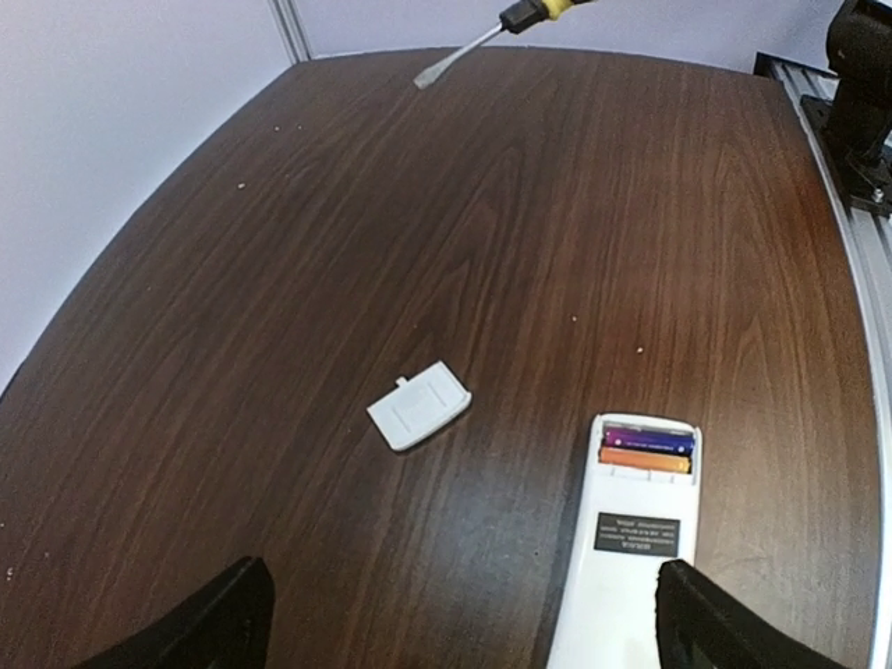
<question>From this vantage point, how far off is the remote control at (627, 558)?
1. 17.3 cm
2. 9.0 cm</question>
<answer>1</answer>
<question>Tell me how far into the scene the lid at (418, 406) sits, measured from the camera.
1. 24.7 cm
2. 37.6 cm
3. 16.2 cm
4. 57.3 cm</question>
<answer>1</answer>
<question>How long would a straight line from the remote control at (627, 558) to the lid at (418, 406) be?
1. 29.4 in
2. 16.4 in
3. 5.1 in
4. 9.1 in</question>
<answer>3</answer>
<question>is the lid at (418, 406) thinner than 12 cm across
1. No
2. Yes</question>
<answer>2</answer>
